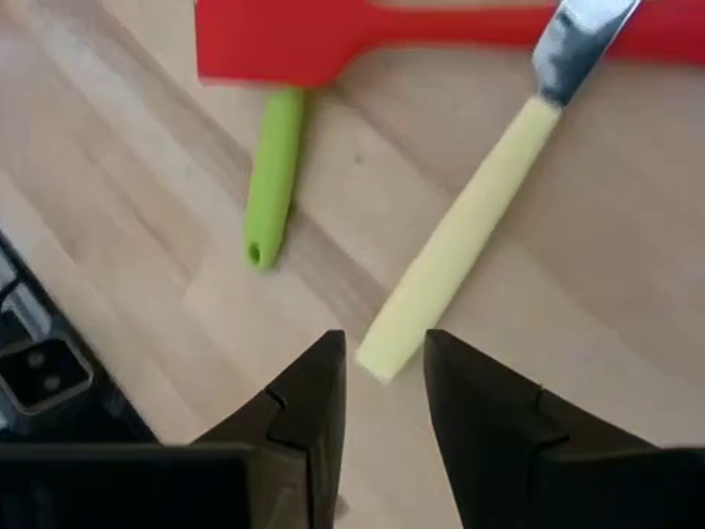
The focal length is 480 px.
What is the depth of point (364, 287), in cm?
19.3
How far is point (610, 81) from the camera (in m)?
0.13
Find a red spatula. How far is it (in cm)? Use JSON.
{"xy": [350, 43], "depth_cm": 15.3}
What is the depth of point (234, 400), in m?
0.25
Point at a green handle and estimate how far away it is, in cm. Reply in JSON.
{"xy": [273, 175], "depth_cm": 18.8}
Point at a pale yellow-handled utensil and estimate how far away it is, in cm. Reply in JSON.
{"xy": [454, 241], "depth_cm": 15.7}
